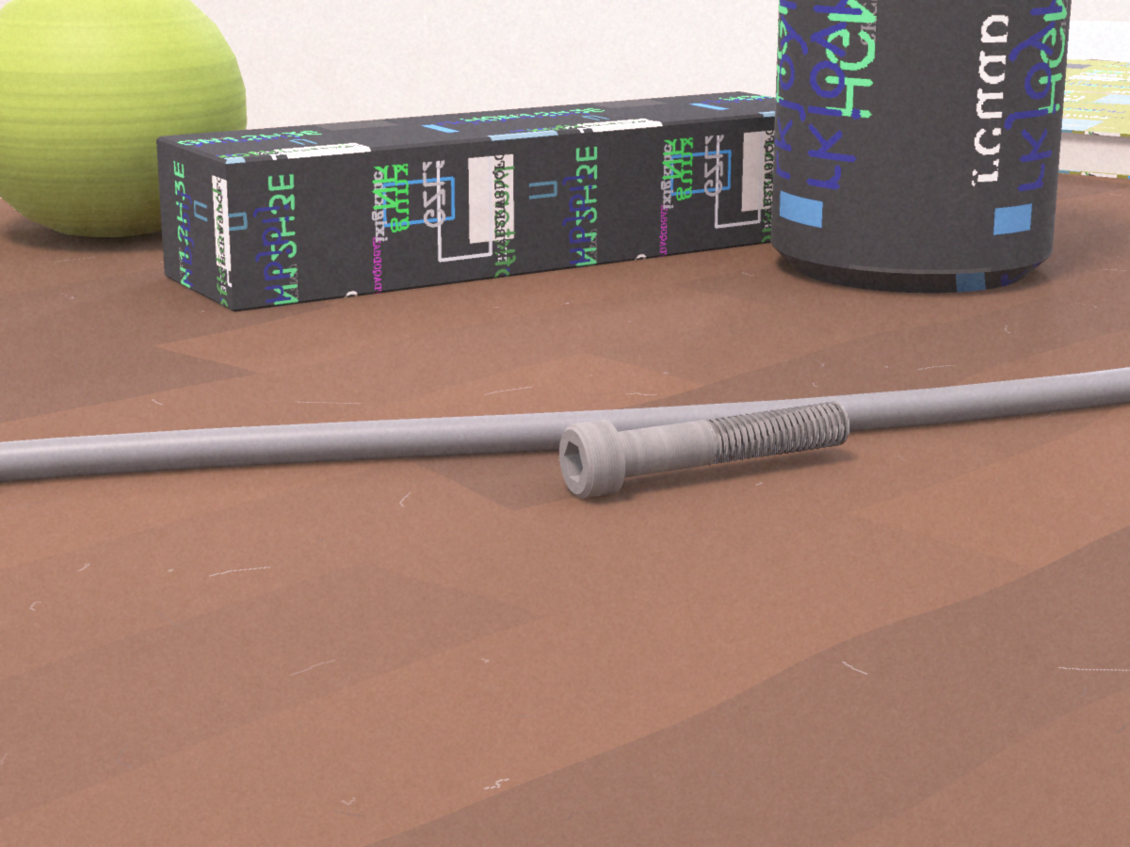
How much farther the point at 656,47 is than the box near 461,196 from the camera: 2426 mm.
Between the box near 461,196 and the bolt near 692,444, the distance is 165 mm.
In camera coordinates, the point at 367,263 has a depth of 456 mm.
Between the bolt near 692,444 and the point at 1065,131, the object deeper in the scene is the point at 1065,131.
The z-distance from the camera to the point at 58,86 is 484 mm.
